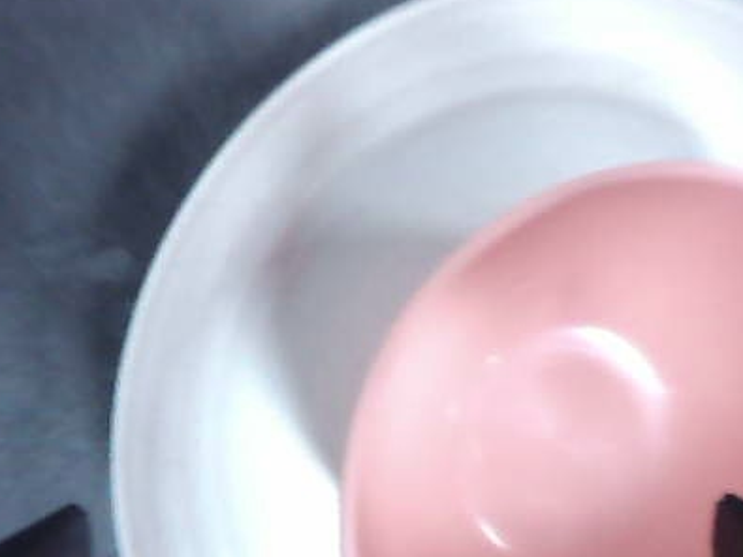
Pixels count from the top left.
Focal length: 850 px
Along the approach direction, how far is the bowl located at [674, 335] past the fingertips? Answer: 81 mm.
The gripper should point straight at the white plate located at [510, 83]. How far must it move in each in-plane direction? Answer: Right by 23 mm, up by 53 mm.
gripper pushed 50 mm where it points... still short of the white plate located at [510, 83]? Return a boolean. Answer: True
In this wrist-cam shot, is the bowl located at [674, 335] on the left or the right side of the fingers? Answer: Right.
